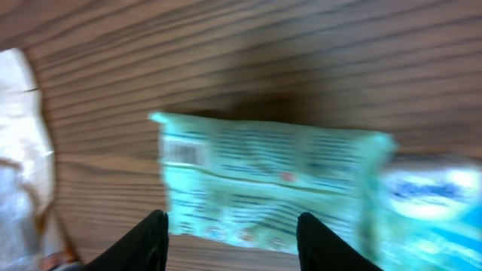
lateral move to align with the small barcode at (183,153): 3 centimeters to the left
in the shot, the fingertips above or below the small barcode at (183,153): below
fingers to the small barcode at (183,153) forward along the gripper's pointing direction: 5 centimeters
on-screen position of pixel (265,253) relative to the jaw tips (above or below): below
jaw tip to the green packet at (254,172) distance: 4 centimeters
